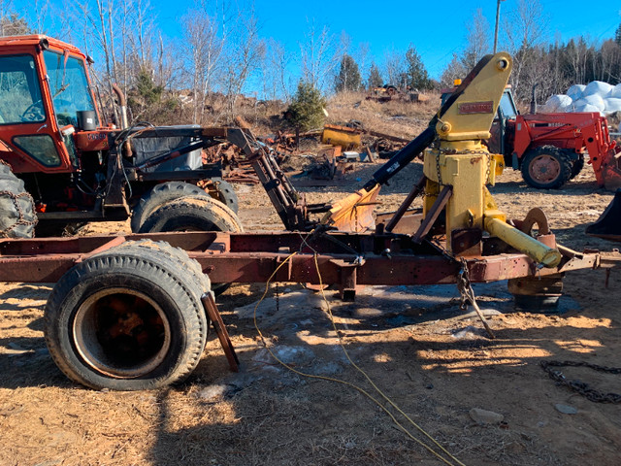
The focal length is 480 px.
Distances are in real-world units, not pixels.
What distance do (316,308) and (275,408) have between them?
6.00 ft

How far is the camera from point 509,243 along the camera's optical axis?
11.7 ft

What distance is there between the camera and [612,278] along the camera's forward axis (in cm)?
546

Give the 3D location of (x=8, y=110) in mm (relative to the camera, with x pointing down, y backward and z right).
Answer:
(-1588, -6160, -3911)

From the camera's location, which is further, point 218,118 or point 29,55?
point 218,118

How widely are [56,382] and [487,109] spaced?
12.5 feet

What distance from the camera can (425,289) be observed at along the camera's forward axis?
5.36 metres

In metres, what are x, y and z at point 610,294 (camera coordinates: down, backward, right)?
(0.64, -4.97, 3.14)

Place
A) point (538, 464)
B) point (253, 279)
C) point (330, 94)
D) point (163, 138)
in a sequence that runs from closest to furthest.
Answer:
1. point (538, 464)
2. point (253, 279)
3. point (163, 138)
4. point (330, 94)

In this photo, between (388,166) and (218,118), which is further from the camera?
(218,118)

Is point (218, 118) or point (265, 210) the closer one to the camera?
point (265, 210)

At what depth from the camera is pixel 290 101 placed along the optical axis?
28.2 metres

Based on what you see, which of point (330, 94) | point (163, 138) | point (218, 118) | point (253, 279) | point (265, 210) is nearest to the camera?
point (253, 279)

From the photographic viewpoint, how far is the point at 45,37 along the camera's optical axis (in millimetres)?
6086

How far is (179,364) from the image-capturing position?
3207 millimetres

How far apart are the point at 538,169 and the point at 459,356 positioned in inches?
379

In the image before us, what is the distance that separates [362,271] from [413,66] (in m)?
40.7

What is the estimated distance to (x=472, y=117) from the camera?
12.4 ft

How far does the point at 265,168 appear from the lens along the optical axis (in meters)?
5.58

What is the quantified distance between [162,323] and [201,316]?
0.42 metres

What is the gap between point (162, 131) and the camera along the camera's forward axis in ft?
20.4

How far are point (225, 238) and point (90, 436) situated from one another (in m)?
2.13

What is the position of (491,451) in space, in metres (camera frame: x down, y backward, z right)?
(1.18, -2.57, 0.98)
